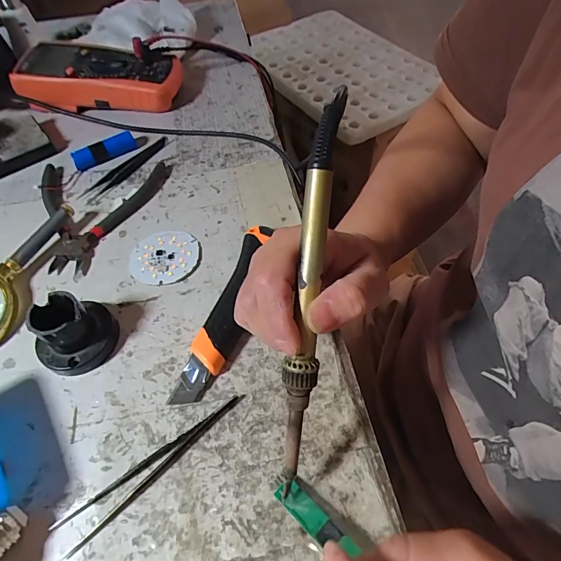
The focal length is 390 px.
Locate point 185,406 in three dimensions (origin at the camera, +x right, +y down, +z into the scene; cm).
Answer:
(-6.6, 8.7, 27.0)

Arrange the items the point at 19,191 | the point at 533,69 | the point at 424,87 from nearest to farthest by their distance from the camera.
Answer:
the point at 533,69 < the point at 19,191 < the point at 424,87

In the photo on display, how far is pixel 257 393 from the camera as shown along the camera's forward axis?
0.272 meters

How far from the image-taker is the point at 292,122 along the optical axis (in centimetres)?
116.0

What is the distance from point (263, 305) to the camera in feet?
0.636

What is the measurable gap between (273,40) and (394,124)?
0.506 metres

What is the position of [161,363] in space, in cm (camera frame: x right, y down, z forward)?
(-8.9, 6.2, 28.9)

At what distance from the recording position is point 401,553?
17.9 centimetres

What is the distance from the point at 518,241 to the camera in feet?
0.701

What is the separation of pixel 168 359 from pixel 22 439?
0.352 ft

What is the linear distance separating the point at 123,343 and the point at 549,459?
11.48 inches

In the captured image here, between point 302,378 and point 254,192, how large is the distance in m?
0.235

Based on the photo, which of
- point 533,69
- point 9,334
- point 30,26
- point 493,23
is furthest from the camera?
point 30,26

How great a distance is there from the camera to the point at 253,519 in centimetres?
23.0

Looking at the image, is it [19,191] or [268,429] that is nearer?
[268,429]

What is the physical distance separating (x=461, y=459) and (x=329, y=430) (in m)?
0.122

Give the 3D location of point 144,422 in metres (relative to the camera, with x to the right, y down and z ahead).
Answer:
(-0.093, 0.098, 0.266)

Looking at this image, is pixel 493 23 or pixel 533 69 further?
pixel 493 23

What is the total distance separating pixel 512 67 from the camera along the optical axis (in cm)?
26.5

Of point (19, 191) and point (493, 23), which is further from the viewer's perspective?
point (19, 191)

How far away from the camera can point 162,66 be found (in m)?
0.462

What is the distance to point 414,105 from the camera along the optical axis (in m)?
0.967

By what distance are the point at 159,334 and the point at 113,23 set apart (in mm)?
500
